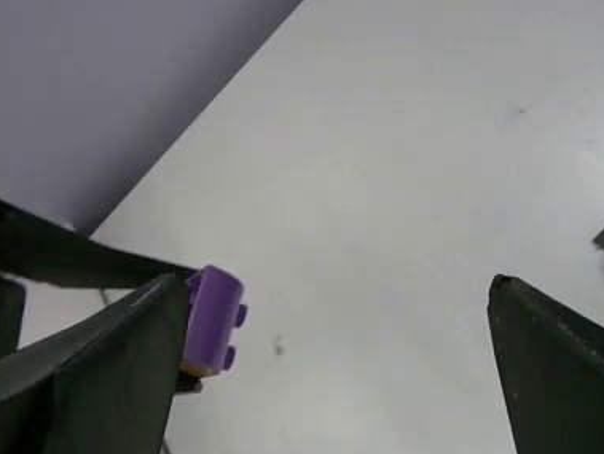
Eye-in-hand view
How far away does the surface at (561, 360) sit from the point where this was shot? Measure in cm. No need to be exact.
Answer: 10
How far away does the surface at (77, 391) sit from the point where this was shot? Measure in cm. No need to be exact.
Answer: 9
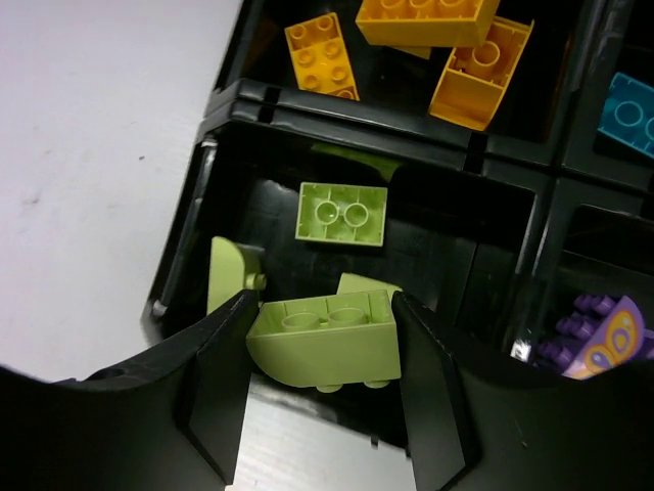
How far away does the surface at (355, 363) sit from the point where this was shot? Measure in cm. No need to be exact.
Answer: 12
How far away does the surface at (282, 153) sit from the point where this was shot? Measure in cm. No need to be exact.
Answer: 22
